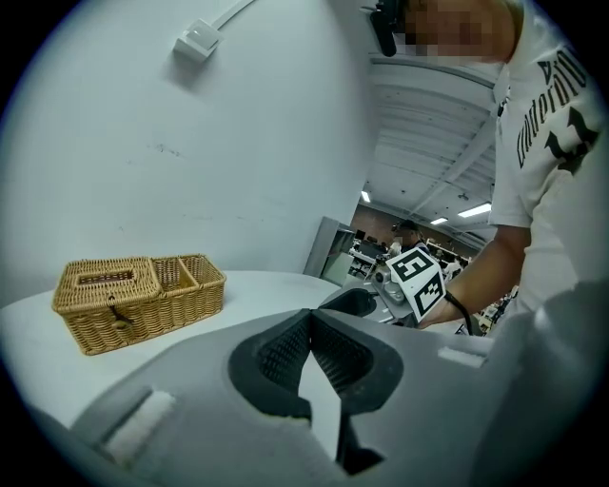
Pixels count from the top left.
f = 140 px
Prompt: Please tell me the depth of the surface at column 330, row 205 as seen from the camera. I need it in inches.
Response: 44.0 in

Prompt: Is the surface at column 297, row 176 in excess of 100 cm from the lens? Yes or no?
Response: No

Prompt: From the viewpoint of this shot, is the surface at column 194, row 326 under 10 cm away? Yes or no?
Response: No

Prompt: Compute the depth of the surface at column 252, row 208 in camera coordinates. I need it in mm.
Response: 519 mm

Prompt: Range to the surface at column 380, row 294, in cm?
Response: 20.6 cm

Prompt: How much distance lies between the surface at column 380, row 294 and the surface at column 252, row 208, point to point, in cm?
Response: 49.2 cm

